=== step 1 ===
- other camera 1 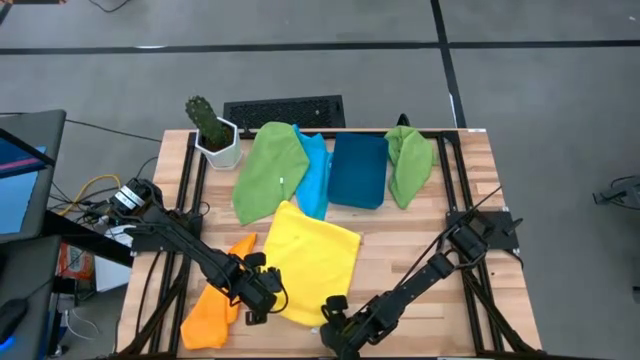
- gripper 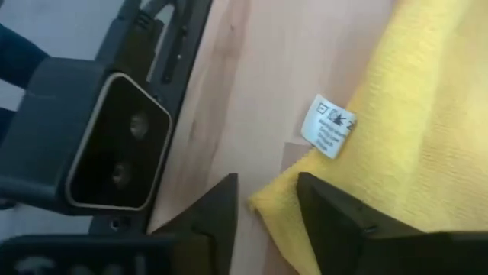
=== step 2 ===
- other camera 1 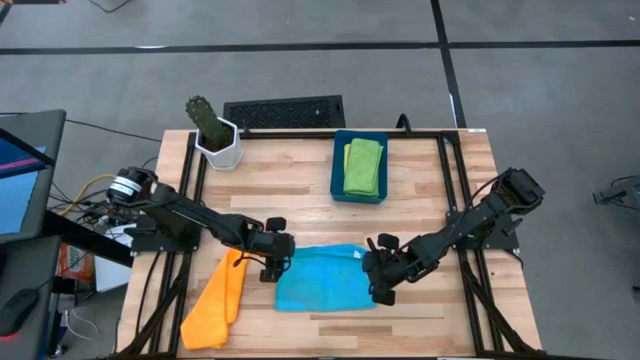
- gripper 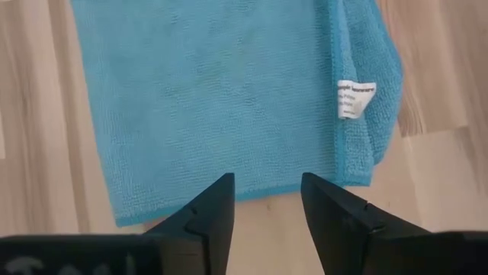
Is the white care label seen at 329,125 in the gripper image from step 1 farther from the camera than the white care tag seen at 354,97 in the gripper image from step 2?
No.

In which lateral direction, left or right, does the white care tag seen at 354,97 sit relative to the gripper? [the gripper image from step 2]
right

